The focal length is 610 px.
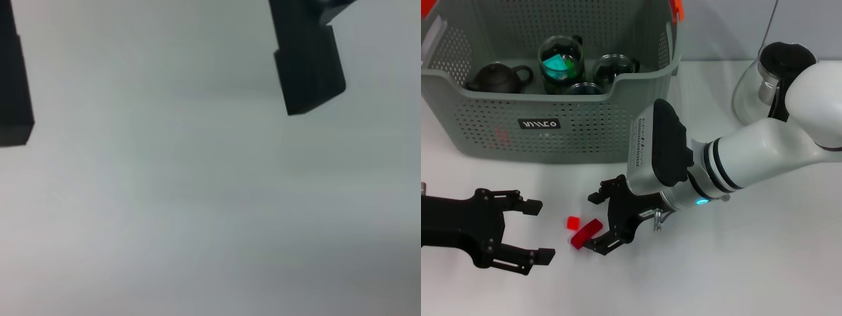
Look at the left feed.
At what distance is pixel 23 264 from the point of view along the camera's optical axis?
0.255 meters

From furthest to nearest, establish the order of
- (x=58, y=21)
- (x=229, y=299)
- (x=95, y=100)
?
(x=58, y=21) → (x=95, y=100) → (x=229, y=299)

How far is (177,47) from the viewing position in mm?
351

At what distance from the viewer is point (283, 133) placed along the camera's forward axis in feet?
0.986

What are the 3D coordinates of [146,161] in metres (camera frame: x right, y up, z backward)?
(-0.030, -0.002, -0.290)

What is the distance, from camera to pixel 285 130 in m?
0.301

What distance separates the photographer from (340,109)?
31.1 cm

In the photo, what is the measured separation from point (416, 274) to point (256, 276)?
2.53 inches

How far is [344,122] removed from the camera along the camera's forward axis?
30.4 centimetres

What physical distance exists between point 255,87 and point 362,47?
71 mm

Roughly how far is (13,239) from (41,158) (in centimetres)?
4.6

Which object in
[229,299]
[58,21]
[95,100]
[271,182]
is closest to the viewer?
[229,299]

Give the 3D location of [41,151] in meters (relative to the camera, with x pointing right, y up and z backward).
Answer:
(-0.080, 0.003, -0.297)

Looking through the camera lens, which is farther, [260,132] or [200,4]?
[200,4]

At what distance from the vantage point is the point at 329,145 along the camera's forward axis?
29.3 cm

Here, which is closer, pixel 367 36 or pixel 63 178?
pixel 63 178

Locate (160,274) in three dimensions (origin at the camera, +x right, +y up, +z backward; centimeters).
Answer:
(-2.0, -4.7, -24.9)

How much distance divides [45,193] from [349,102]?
0.157m

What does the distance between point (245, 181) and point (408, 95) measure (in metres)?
0.106

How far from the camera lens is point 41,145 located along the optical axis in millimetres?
300

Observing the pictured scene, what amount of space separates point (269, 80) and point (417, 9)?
11.6cm

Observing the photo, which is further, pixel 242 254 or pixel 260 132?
pixel 260 132

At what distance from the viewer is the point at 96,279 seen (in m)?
0.248
